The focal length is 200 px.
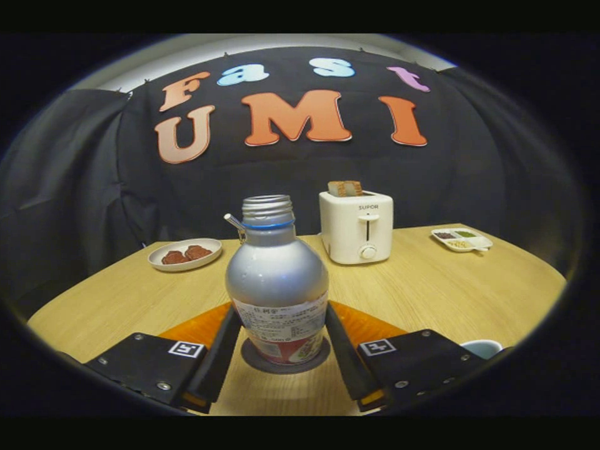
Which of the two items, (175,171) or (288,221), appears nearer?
(288,221)

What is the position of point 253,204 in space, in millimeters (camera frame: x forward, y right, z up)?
(102, -23, 12)

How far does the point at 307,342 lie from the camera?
0.118m

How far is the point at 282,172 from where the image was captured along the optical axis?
67.6cm

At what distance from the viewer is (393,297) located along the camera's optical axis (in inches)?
10.01

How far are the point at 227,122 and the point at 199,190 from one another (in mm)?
320

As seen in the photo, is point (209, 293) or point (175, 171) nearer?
point (209, 293)

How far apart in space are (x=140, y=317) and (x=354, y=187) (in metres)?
0.480

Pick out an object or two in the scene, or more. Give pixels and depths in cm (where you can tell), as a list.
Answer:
- pale cup [482, 347]
- round grey coaster [253, 359]
- wooden table [434, 287]: 26.2 cm
- plate [185, 254]: 42.3 cm
- silver bottle [277, 281]: 9.7 cm
- small divided dish [462, 240]

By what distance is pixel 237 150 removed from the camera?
2.157ft

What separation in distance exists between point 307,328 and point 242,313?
0.042 metres

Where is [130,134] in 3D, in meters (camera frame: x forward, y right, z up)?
(0.600, -0.749, 0.503)

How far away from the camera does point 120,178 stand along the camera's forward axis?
2.139ft

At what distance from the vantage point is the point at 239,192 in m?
0.709

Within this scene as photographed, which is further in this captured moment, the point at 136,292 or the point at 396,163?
the point at 396,163

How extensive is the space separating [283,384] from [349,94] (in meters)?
0.838

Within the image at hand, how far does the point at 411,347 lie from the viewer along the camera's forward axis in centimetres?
6.4

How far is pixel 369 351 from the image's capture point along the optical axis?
0.067 metres
